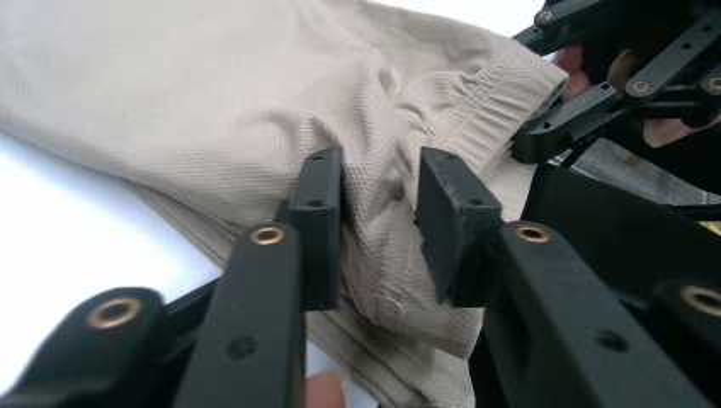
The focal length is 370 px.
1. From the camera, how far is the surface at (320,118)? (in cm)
12.1 centimeters.
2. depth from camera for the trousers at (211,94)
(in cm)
14.2 centimeters.
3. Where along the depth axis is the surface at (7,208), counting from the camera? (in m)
0.111 meters.
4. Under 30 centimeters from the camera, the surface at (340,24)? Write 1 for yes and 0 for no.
1
